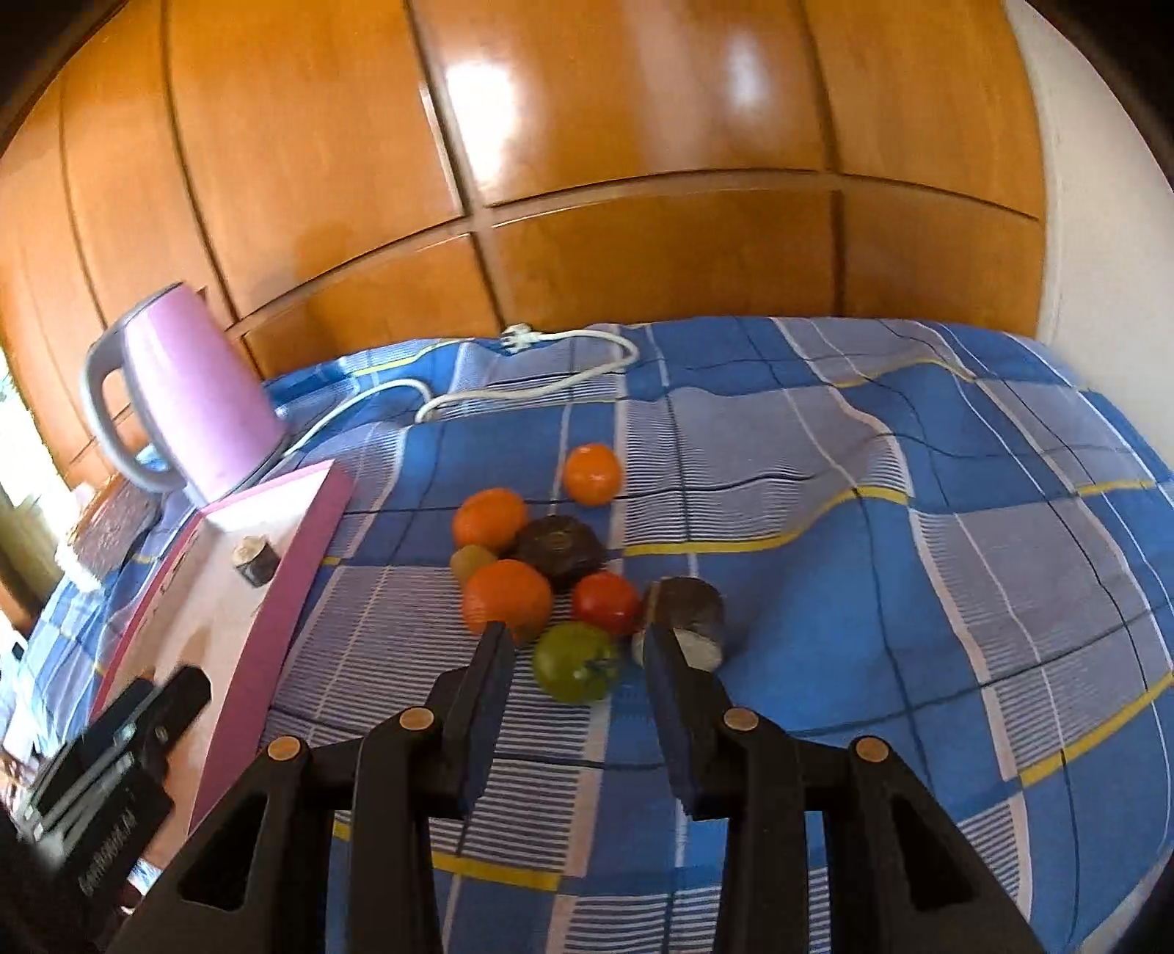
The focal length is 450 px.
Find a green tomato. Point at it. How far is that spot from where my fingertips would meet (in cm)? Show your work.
Where the fingertips would meet: at (581, 635), depth ≈ 12.9 cm
Green tomato: at (577, 657), depth ≈ 15.8 cm
Forward = object depth - fingertip depth = 15.8 - 12.9 = 2.9 cm
Right of the fingertips ≈ -0.1 cm
Down from the fingertips ≈ 1.7 cm
Total distance = √(forward² + right² + down²) = √(2.9² + (-0.1)² + 1.7²) = 3.4 cm
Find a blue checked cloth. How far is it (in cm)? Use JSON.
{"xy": [931, 531], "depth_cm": 18.9}
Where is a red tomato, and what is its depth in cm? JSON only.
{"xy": [605, 601], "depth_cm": 18.3}
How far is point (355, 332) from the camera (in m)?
0.494
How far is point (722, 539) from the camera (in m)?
0.224
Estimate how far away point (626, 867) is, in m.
0.114
